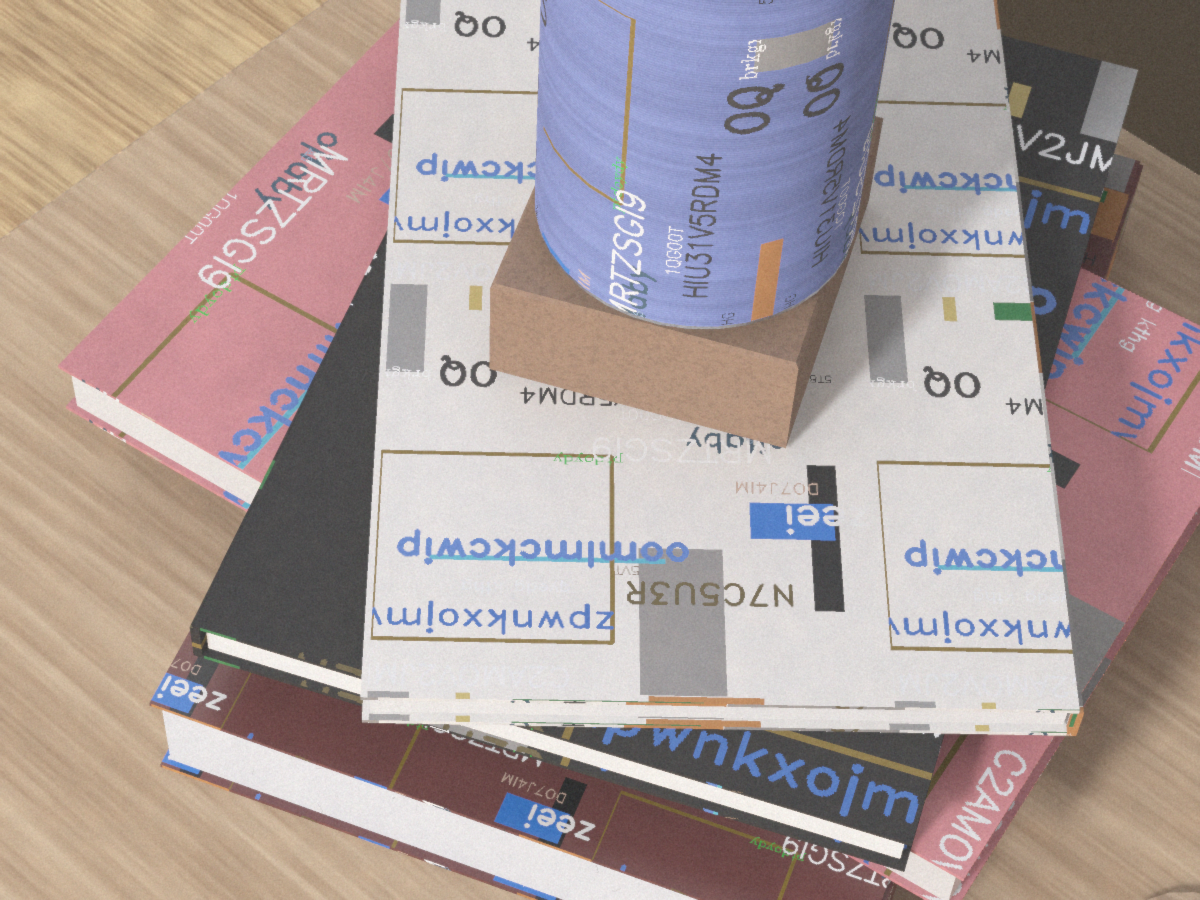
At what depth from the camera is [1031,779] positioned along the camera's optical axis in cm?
56.7

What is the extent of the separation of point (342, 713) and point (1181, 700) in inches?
7.34

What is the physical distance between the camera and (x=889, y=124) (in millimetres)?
626

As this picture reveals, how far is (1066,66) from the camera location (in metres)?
0.652

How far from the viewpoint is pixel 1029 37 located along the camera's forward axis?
3.126ft

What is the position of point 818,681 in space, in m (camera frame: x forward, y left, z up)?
(0.537, -0.042, -0.045)

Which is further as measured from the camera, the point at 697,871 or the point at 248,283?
the point at 248,283

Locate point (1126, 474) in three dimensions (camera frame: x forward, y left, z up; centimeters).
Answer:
(59.6, -11.4, -0.5)

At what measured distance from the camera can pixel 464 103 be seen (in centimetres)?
62.4

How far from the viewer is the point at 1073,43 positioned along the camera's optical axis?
94.0cm

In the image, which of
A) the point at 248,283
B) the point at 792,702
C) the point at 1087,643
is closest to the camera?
the point at 792,702

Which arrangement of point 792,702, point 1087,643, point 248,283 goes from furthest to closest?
point 248,283, point 1087,643, point 792,702

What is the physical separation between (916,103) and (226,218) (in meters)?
0.159

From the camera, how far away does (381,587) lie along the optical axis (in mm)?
546

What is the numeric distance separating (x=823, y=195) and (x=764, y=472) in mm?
67

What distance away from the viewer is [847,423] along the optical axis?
575mm

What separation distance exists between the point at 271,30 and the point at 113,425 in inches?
43.80

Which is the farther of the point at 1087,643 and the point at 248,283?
the point at 248,283

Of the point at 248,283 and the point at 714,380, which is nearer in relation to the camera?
the point at 714,380

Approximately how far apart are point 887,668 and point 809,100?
0.375 feet

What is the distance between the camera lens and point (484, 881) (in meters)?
0.578

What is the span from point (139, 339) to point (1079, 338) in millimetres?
209

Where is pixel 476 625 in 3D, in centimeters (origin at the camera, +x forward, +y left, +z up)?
(54.2, 2.4, -3.4)
